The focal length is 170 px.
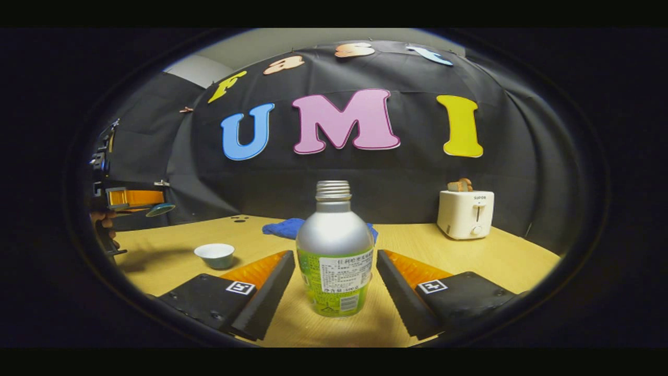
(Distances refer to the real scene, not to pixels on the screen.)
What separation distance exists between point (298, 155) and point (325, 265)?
1.703ft

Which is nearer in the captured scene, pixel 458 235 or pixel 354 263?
pixel 354 263

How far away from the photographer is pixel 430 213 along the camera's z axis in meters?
0.530

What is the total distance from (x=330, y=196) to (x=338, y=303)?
12.2cm

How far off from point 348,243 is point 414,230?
18.09 inches

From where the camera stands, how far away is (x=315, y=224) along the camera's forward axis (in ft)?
0.442

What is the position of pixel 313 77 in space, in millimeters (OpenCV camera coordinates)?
(-85, -501, 488)

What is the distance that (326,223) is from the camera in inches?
5.24

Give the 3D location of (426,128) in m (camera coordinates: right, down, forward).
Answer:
(0.296, -0.239, 0.446)

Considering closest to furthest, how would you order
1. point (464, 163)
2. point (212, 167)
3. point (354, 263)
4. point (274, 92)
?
point (354, 263) < point (464, 163) < point (274, 92) < point (212, 167)

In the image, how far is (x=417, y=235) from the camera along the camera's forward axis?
0.441 metres

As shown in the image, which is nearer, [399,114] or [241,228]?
[399,114]

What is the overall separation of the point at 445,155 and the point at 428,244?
12.86 inches

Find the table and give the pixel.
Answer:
[500,256]

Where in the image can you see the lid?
(160, 209)

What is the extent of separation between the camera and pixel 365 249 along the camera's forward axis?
12.9 centimetres

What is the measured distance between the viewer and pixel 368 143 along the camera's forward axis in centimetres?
50.6

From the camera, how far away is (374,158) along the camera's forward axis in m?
0.519

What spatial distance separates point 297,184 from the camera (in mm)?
612
